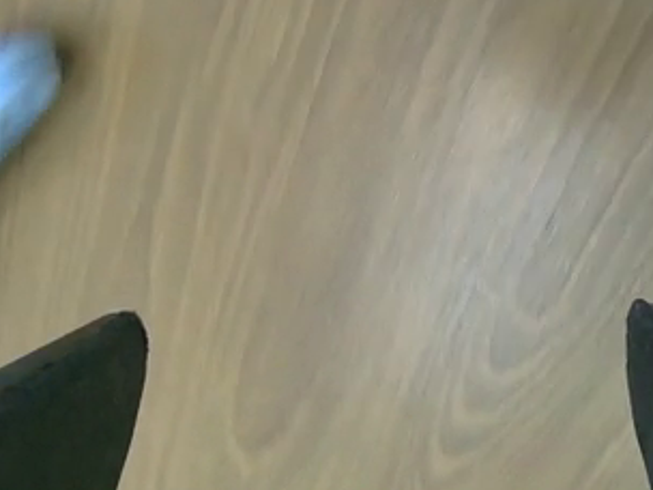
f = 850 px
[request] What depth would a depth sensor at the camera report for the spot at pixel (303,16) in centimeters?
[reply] 25.3
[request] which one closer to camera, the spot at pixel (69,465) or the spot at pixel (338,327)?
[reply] spot at pixel (69,465)
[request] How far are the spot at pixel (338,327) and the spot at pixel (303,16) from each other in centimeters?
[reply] 10.3
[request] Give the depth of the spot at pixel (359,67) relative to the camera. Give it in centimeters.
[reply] 25.0
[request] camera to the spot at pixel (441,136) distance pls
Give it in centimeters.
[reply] 24.6
